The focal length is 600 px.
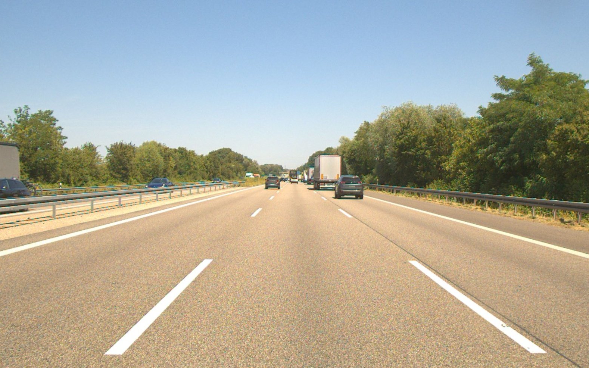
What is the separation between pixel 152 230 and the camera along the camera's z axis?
16.5 meters

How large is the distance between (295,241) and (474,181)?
3152 cm

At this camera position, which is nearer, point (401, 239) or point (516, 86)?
point (401, 239)

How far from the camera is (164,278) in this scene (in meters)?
8.96

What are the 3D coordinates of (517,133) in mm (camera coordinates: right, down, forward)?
(13216, -2841, 35388)

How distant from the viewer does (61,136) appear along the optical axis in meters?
79.5

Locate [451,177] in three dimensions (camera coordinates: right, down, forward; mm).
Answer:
(13887, -513, 52969)

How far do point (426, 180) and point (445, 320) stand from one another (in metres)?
54.8

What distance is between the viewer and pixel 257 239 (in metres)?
14.6

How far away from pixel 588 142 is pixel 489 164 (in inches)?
460

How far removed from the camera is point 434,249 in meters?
13.0

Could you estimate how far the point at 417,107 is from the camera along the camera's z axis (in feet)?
234

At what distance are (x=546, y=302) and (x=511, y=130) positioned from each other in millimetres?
33342

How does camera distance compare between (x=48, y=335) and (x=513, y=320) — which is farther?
(x=513, y=320)

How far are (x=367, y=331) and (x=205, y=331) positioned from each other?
160 cm

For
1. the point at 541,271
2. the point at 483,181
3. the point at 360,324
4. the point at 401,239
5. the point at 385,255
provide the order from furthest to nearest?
the point at 483,181 > the point at 401,239 > the point at 385,255 > the point at 541,271 > the point at 360,324

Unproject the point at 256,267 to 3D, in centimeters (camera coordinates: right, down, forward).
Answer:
(-65, 135, 1030)

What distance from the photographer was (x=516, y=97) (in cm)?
3717

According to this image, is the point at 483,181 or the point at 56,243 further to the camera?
the point at 483,181

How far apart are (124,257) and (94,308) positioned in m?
4.40

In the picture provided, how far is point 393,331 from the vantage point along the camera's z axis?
6.03m

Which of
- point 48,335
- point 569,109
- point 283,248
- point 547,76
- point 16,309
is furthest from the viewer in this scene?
point 547,76

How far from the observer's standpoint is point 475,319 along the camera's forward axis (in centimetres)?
655
